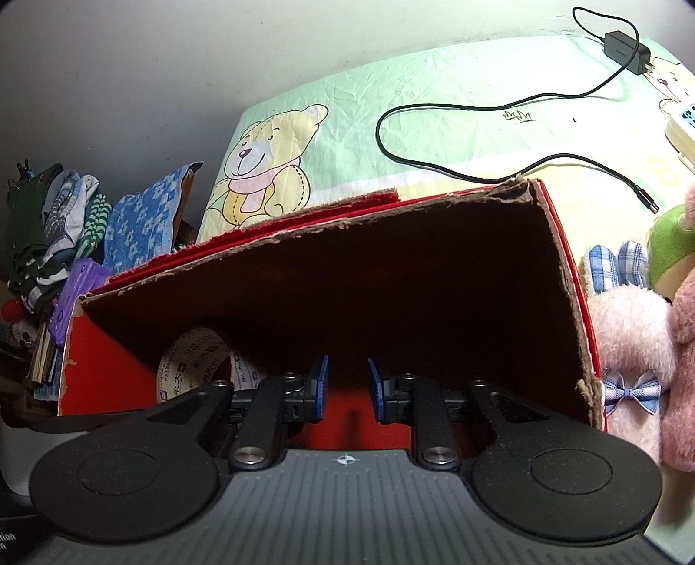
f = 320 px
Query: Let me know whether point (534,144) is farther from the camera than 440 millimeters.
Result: nope
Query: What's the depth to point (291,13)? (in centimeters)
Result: 33.3 centimeters
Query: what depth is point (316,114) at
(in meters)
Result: 0.387 meters
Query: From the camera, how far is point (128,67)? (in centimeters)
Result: 36.1 centimeters
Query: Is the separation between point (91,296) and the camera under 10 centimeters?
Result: nope
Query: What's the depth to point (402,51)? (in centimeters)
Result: 38.7 centimeters
